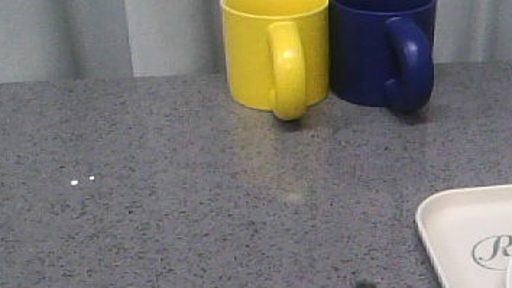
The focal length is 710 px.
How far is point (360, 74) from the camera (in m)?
0.581
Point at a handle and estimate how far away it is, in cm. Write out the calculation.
Pixel: (408, 93)
Edge pixels: (409, 19), (409, 110)
Span in the image = 110 − 19 = 91 px
Actual span ≈ 7.0 cm
Distance from the camera = focal length × actual span ÷ span in the image = 710 × 7.0 ÷ 91 = 54.6 cm
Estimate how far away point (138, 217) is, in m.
0.450
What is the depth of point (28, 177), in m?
0.494
